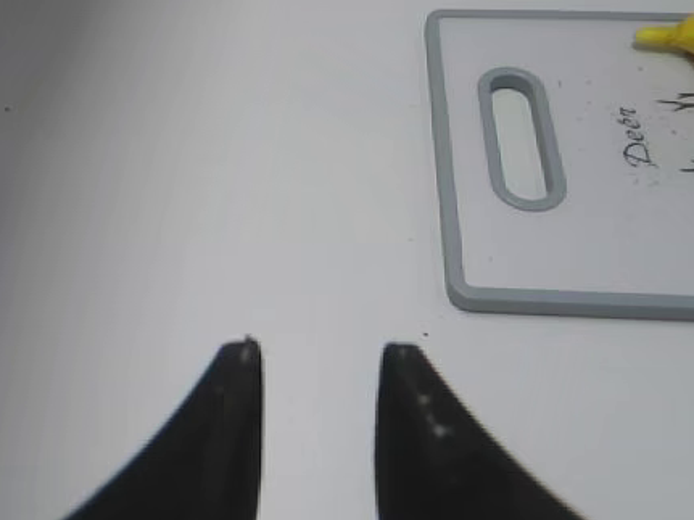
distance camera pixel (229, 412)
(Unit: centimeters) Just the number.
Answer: 9.6
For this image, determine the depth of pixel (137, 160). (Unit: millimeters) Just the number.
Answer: 444
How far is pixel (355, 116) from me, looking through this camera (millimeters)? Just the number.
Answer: 470
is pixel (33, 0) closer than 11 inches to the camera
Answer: no
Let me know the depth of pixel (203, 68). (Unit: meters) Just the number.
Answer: 0.490
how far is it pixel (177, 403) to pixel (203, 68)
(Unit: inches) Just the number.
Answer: 8.9
